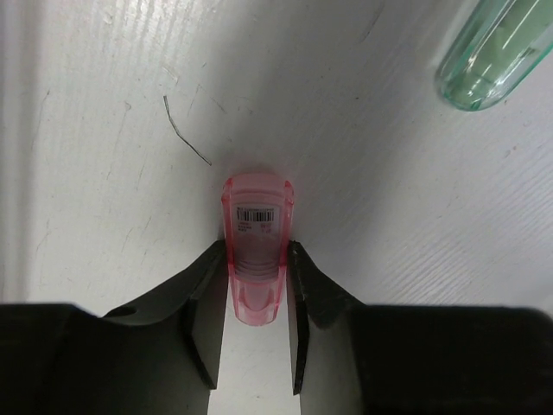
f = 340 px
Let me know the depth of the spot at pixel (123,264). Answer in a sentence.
I'd say 0.156 metres.

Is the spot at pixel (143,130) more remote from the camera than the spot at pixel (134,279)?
No

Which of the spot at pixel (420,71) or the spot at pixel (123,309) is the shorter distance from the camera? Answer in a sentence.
The spot at pixel (123,309) is closer.

